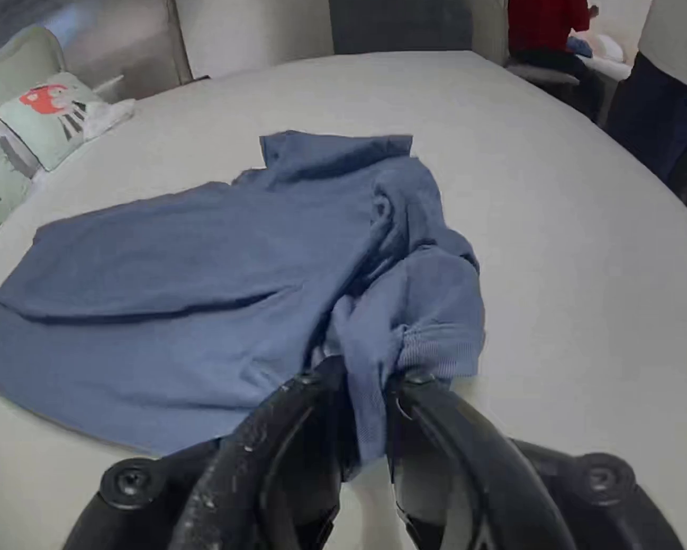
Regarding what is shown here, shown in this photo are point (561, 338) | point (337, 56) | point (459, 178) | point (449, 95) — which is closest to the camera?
point (561, 338)

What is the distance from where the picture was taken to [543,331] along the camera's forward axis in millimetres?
177

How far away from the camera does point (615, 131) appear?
0.860m

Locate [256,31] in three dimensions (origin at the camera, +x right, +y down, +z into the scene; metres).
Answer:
(-0.781, -1.969, 1.874)

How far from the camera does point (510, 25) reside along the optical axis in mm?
959

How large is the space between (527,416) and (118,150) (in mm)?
835

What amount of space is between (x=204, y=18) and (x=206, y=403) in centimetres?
289.6

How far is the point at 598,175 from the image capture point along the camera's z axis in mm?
281

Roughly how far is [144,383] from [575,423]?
0.279m

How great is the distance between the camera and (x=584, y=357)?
0.519 ft

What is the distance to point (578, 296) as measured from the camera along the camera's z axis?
0.612 ft

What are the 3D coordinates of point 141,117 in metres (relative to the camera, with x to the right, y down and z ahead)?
(-0.660, -0.472, 0.733)

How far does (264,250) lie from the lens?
0.246 metres

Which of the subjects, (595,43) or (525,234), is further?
(595,43)

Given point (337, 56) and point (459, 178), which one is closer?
point (459, 178)

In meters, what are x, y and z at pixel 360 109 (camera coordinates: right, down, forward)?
(0.026, -0.283, 0.463)

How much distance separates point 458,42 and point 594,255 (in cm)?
273.4

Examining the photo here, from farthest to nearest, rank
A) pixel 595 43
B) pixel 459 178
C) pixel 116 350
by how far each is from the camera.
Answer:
1. pixel 595 43
2. pixel 459 178
3. pixel 116 350

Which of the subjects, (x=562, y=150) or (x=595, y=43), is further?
(x=595, y=43)

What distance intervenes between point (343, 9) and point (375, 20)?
287 millimetres

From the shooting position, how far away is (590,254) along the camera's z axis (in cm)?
20.8

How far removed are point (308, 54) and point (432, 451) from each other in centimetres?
278.0

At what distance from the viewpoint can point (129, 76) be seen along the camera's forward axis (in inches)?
55.80
